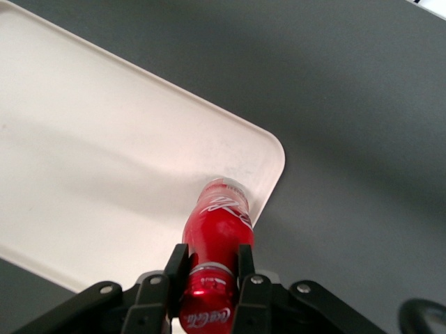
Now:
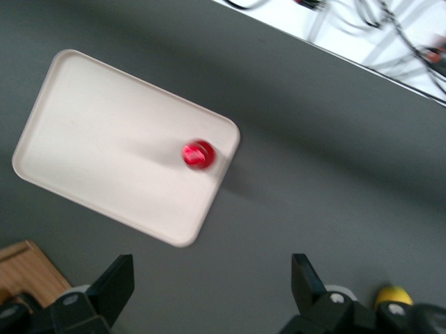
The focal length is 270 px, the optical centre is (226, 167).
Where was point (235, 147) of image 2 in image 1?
[274, 180]
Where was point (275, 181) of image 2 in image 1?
[338, 236]
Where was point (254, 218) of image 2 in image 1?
hidden
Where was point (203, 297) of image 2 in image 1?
out of view
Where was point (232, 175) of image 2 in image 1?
[270, 223]
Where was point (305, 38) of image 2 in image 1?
out of view
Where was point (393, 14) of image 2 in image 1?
out of view
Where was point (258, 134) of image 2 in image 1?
[315, 159]
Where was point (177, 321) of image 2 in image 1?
out of view
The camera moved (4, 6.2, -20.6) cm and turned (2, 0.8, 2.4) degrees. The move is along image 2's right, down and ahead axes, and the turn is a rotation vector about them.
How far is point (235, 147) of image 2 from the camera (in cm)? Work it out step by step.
Match in image 1: (274, 180)
Lens distortion: small
With the camera's turn undone = (274, 180) rotated by (-2, -0.8, -2.4) degrees = (271, 187)
Shift in y = 187 - 147 = 40 px
Pixels from centre = 187 - 167 = 20 px
Depth = (focal length · move down - pixels from centre · move ahead) / shift = (270 · 6.2 - 20 · (-20.6)) / 40 = (1674 - (-412)) / 40 = 2086 / 40 = 52.1 cm
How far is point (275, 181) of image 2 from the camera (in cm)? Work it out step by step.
Match in image 1: (338, 236)
Lens distortion: small
With the camera's turn undone = (338, 236) rotated by (-2, -0.8, -2.4) degrees = (338, 241)
Shift in x = 338 - 275 = 63 px
Pixels from centre = 338 - 226 = 112 px
Depth = (focal length · move right - pixels from centre · move ahead) / shift = (270 · 4 - 112 · (-20.6)) / 63 = (1080 - (-2307.2)) / 63 = 3387.2 / 63 = 53.8 cm
